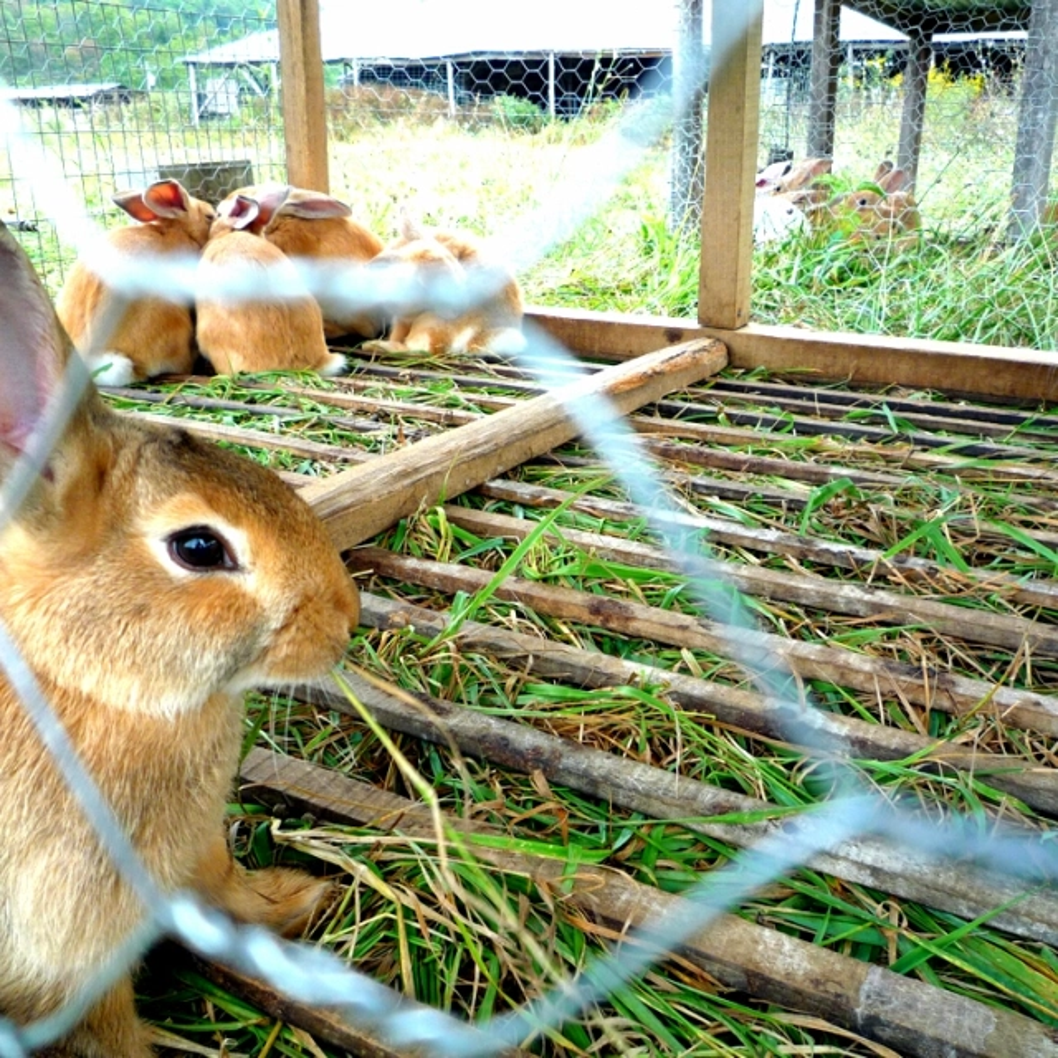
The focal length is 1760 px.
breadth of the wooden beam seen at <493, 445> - 7 cm
